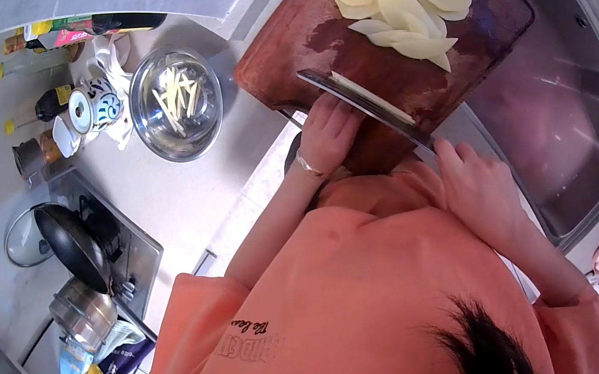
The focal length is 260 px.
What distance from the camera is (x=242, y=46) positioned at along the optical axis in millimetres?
340

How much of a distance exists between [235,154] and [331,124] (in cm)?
20.7

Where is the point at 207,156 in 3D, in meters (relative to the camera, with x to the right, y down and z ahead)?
(-0.165, -0.056, 0.447)

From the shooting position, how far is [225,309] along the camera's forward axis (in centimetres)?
26.2

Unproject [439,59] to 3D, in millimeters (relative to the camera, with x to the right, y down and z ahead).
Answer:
(173, -162, 267)

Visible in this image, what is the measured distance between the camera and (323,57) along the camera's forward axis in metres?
0.306

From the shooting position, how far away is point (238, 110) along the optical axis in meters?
0.391

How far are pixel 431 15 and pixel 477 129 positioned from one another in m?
0.194

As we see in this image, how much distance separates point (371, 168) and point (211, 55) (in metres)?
0.295

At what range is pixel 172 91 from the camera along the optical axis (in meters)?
0.387

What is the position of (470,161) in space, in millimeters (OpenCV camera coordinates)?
(162, -25, 210)

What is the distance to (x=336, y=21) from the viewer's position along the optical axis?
11.04 inches

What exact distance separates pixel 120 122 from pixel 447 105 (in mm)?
587

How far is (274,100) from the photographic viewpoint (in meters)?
0.347

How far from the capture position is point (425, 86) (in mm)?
295

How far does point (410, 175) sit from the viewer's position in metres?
0.351
